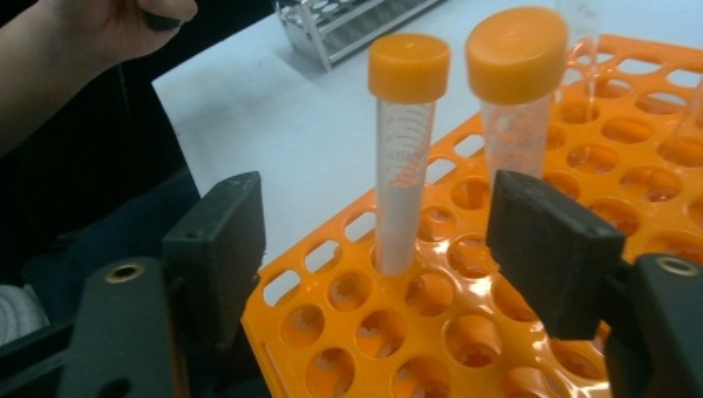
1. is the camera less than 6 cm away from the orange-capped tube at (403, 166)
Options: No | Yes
No
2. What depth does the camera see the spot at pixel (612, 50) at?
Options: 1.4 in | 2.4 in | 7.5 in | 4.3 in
7.5 in
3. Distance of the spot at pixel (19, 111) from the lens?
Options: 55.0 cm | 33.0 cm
33.0 cm
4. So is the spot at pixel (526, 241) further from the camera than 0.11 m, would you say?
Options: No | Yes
No
